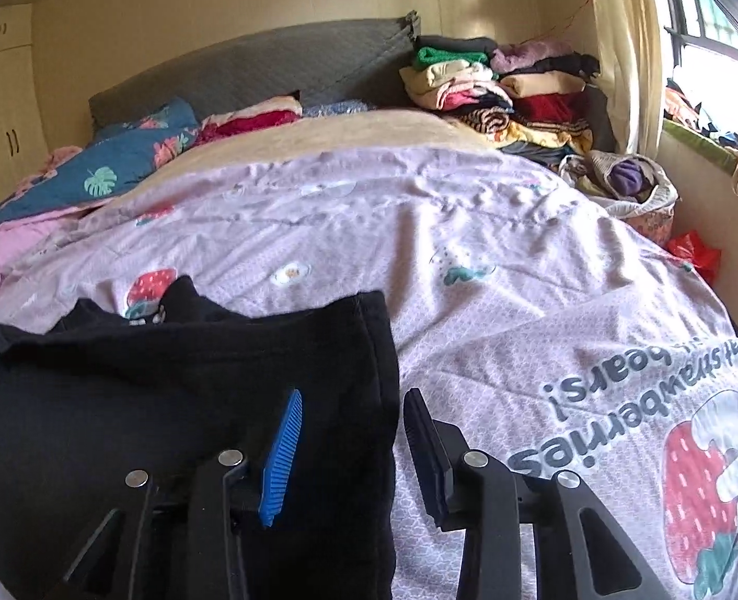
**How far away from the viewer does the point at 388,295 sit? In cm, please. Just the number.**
22.2

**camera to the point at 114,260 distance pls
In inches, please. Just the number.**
12.6

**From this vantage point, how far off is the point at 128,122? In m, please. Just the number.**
1.363

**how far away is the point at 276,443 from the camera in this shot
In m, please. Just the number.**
0.077

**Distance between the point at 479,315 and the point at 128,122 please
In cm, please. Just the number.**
226.7

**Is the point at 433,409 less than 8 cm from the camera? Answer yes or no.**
No

